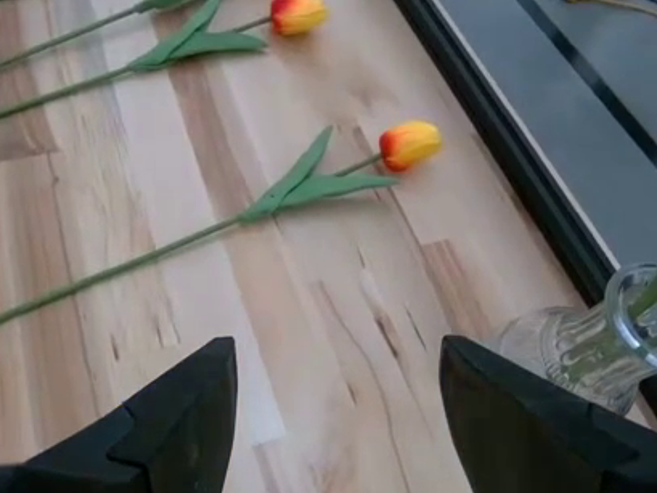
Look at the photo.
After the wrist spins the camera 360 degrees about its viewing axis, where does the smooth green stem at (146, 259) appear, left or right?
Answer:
left
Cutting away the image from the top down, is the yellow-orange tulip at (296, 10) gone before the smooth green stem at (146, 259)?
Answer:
yes
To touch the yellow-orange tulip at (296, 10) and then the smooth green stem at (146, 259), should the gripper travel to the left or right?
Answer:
left
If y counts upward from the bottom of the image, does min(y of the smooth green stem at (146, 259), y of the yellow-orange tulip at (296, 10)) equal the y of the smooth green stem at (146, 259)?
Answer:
yes
